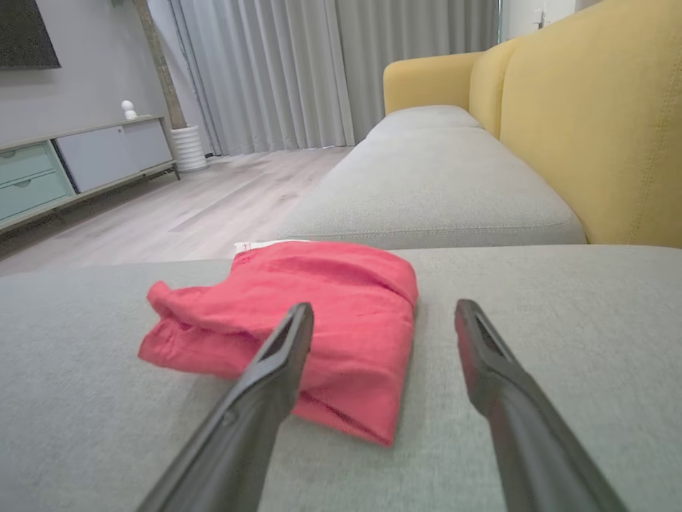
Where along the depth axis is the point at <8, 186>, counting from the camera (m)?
From where the picture was taken, the point at <8, 186> is about 1.903 m away.

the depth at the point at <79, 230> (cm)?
The point at <79, 230> sits 217.2 cm from the camera.

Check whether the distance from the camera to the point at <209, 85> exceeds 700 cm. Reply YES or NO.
NO

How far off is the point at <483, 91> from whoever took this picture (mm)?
Seen from the camera, the point at <483, 91> lies at a depth of 1756 mm.

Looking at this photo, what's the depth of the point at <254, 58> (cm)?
The point at <254, 58> appears at a camera distance of 359.2 cm.

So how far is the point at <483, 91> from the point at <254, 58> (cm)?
The 3D distance between the point at <483, 91> and the point at <254, 58> comes to 261.5 cm.

